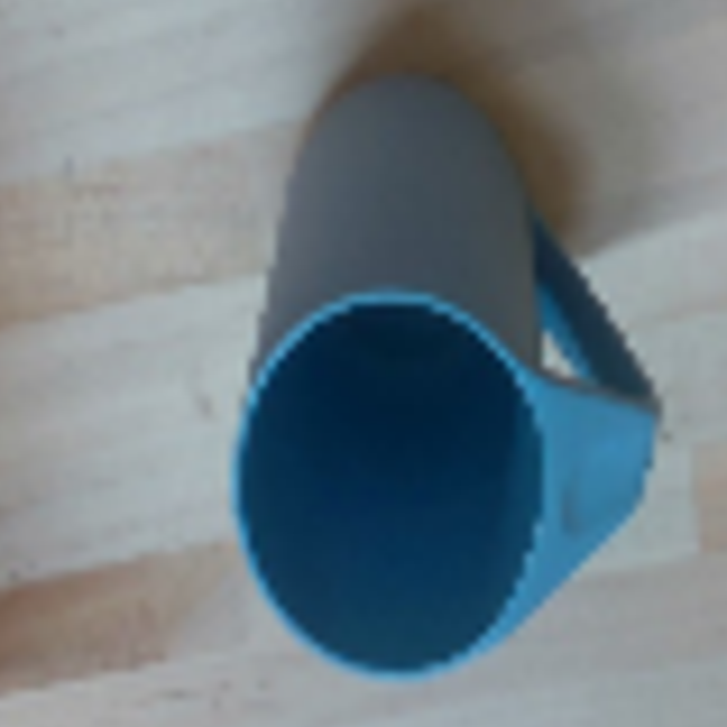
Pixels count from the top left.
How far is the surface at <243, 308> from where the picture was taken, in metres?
0.350 metres.
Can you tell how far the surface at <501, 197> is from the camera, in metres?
Looks like 0.290 metres.
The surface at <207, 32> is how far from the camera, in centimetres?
Roughly 31.9 centimetres.
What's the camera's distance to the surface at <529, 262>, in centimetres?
28.7 centimetres or so.
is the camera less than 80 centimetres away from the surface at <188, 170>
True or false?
True
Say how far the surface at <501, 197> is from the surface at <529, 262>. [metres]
It's about 0.015 metres.
